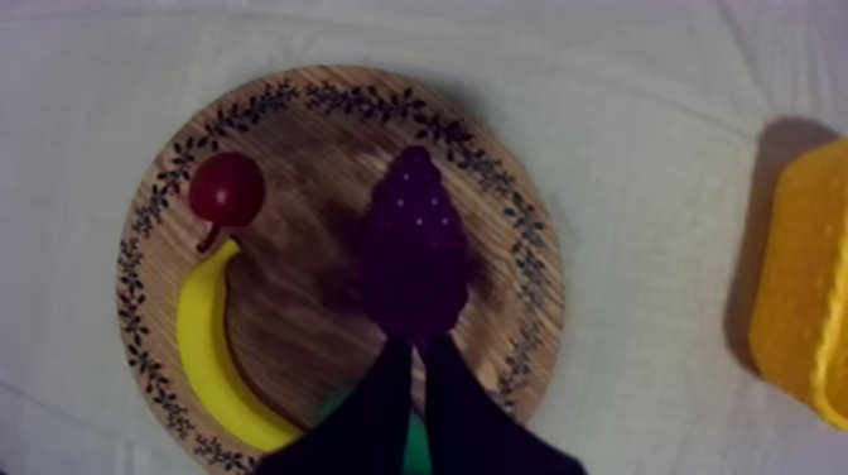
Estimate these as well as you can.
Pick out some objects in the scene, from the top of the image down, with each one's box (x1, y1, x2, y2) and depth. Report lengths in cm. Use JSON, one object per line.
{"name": "round wooden plate", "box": [117, 66, 564, 474], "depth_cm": 30.0}
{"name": "yellow plastic basket", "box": [750, 139, 848, 430], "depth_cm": 24.8}
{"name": "red toy cherry", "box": [188, 153, 265, 253], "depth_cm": 26.4}
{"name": "yellow toy banana", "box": [177, 240, 300, 451], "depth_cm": 27.0}

